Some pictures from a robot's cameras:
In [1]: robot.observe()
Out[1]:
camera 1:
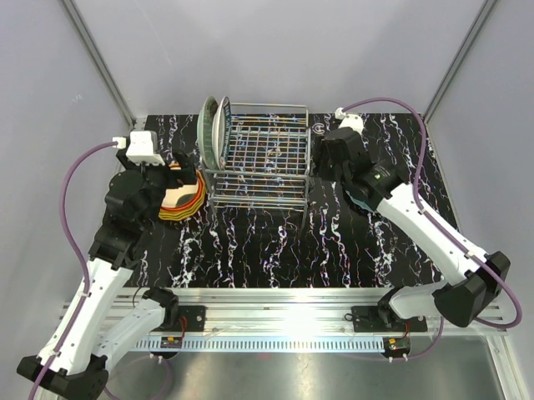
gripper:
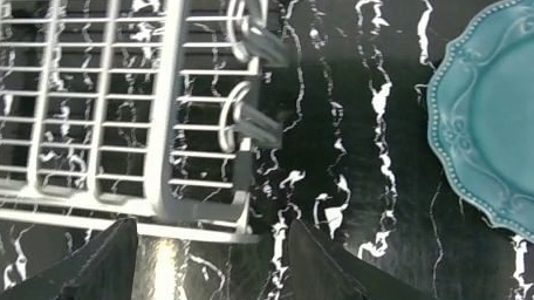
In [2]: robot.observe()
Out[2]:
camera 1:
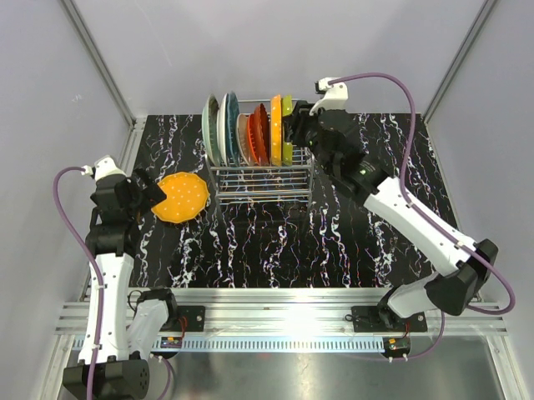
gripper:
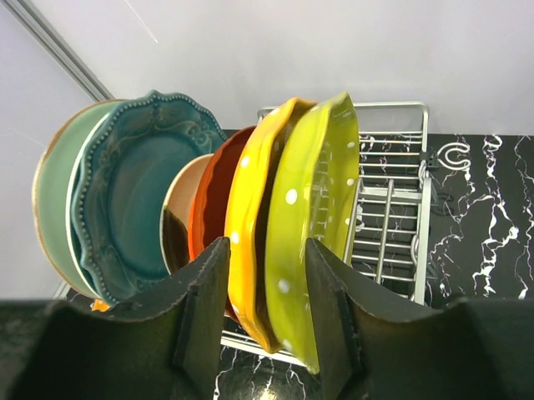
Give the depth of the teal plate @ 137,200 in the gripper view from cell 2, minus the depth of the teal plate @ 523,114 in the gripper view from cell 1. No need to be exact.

-3 in

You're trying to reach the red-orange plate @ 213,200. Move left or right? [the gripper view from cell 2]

Left

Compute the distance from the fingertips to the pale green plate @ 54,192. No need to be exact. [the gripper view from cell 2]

7 in

